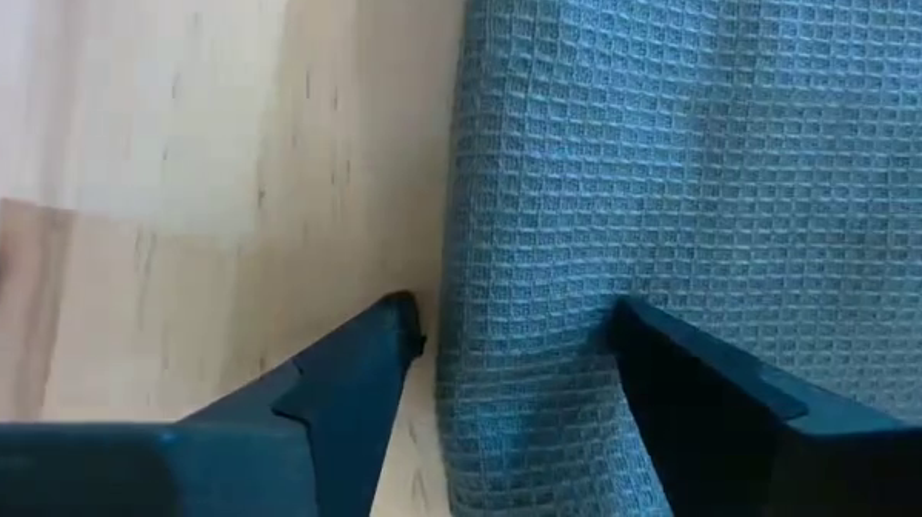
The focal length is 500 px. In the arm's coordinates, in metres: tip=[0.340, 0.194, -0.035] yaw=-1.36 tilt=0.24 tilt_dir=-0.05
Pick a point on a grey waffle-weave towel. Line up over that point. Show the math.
Grey waffle-weave towel: pixel (713, 157)
Where the gripper would land: (525, 326)
Error right in the image ≈ 0.040 m
Error up in the image ≈ 0.038 m
Image right, in the arm's axes = (cos(yaw), sin(yaw)) = (cos(-1.36), sin(-1.36)) = (0.209, -0.978)
Image up, in the arm's axes = (-sin(yaw), cos(yaw)) = (0.978, 0.209)
Move = error right × image right + error up × image up = 0.040 × (0.209, -0.978) + 0.038 × (0.978, 0.209) = (0.046, -0.031) m
Goal = tip + move = (0.340, 0.194) + (0.046, -0.031) = (0.386, 0.163) m
Length of the move = √(0.046² + (-0.031)²) = 0.055 m
Lined up already (within 0.02 m)? 0.055 ≥ 0.02, so no
